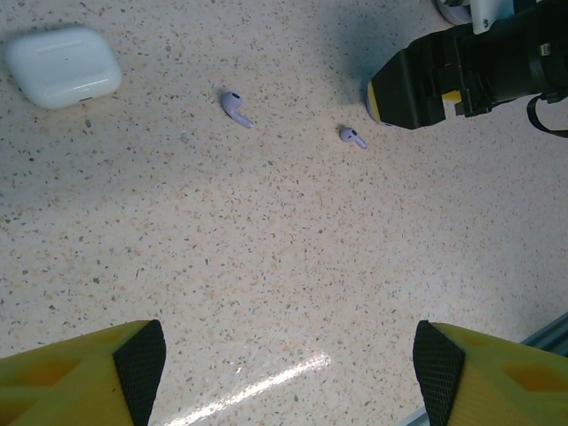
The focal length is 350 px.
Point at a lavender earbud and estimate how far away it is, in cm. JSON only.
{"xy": [232, 101], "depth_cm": 27.0}
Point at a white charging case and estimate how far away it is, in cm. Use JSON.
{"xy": [66, 67], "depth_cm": 21.3}
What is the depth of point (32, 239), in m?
0.21
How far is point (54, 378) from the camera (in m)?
0.07
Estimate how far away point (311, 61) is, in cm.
32.7
